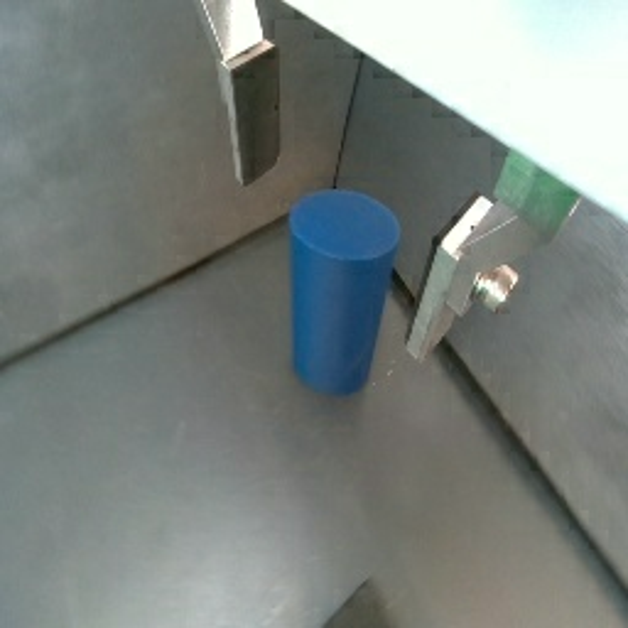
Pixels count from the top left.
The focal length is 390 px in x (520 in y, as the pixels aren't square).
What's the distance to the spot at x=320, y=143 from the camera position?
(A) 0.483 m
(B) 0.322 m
(B)
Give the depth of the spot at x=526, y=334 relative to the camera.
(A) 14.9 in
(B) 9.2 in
(B)
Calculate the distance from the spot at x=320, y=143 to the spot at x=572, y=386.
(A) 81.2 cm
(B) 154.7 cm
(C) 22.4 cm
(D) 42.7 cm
(C)
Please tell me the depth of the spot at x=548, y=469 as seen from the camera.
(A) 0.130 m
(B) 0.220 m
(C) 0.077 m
(B)
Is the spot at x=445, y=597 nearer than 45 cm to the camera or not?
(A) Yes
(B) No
(A)
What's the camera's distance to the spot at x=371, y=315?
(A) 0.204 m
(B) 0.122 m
(A)
